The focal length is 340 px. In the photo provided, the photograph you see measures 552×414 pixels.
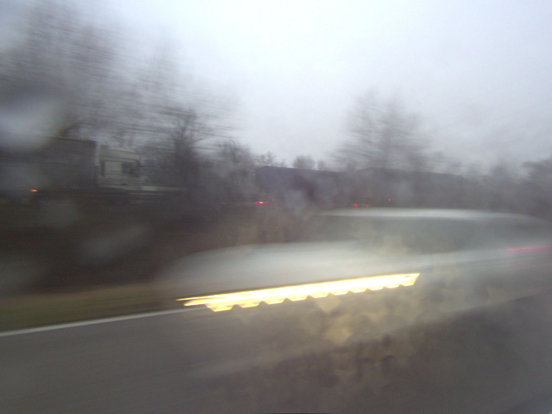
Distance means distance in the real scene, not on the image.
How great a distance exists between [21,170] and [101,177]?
247cm

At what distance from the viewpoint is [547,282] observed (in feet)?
14.7

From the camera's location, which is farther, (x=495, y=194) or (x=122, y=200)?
(x=495, y=194)

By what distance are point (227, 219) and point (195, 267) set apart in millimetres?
1732

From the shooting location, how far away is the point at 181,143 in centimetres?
1203

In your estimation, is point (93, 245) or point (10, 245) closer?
point (10, 245)

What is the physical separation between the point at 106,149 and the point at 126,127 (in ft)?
2.79

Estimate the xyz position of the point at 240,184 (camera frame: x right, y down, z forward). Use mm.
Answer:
(-1445, -908, 14129)

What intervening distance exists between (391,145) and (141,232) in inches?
427

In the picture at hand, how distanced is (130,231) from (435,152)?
16.7 meters

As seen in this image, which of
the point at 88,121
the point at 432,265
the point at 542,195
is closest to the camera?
the point at 432,265

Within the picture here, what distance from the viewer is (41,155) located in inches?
315

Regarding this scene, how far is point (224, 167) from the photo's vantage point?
13.7 metres

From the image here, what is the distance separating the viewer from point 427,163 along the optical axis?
19.4 m

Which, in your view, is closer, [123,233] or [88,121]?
[123,233]

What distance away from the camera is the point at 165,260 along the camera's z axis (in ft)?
30.0

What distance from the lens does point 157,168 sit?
419 inches

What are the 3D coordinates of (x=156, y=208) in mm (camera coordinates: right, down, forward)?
(-3863, 45, 11301)

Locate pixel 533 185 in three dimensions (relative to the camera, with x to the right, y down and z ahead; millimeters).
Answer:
(17111, -1388, 21455)

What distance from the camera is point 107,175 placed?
9.21 metres

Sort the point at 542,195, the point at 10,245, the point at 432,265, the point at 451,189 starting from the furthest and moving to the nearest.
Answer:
the point at 542,195
the point at 451,189
the point at 10,245
the point at 432,265

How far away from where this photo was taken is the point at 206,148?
13492 millimetres

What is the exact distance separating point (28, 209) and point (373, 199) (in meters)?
10.3
